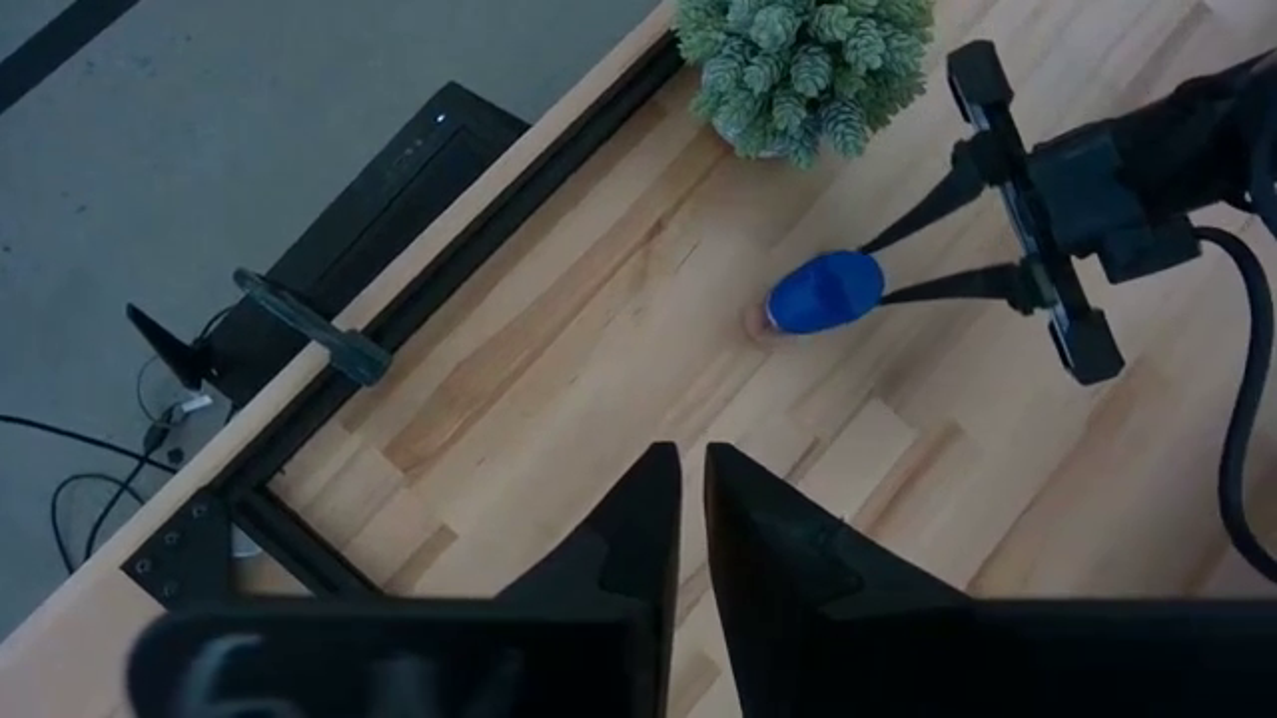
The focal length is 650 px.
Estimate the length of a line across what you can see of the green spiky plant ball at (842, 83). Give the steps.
True size ≈ 12.2 cm
Edge pixels: (703, 83), (922, 83)
Size in the image = 922 − 703 = 219 px
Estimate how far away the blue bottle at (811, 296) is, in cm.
37.7
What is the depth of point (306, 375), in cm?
38.7
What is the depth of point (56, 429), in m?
1.147
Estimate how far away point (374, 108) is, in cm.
125.1
